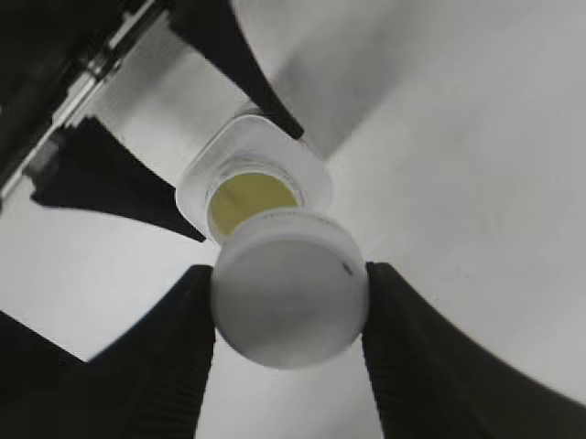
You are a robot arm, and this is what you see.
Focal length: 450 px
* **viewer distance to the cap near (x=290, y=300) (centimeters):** 10
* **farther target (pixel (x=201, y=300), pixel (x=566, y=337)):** pixel (x=566, y=337)
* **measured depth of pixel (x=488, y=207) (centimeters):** 29
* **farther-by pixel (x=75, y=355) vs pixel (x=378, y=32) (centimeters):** 5
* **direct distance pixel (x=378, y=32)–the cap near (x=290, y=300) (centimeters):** 20
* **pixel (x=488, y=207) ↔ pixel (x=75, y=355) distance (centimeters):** 29
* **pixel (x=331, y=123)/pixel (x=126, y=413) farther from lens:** pixel (x=331, y=123)
